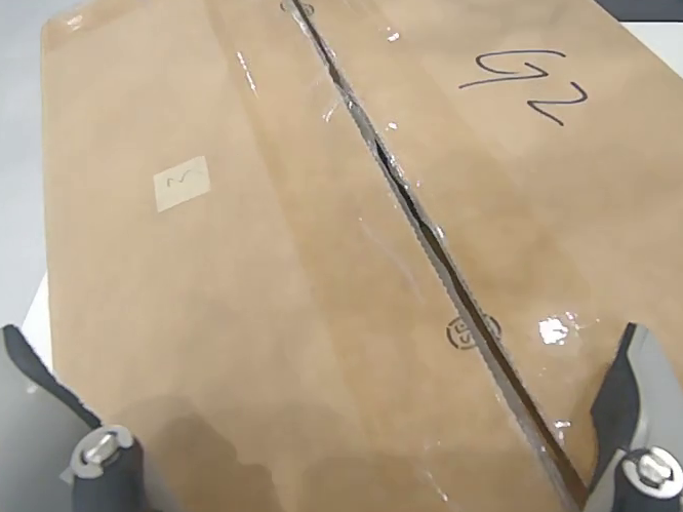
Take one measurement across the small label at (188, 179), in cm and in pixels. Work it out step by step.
Physical size ≈ 2.0 cm
Edge pixels: (155, 194), (207, 172)
Apparent size = √((207 − 155)² + (194 − 172)²) = 56 px
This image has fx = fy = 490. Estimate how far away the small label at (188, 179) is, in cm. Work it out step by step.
Distance from the camera = focal length × physical size ÷ apparent size = 490 × 2.0 ÷ 56 = 17.5 cm
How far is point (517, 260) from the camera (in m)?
0.137
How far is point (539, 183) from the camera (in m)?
0.150
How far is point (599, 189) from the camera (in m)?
0.147
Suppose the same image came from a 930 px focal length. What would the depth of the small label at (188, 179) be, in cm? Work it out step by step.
Distance from the camera = focal length × physical size ÷ apparent size = 930 × 2.0 ÷ 56 = 33.2 cm
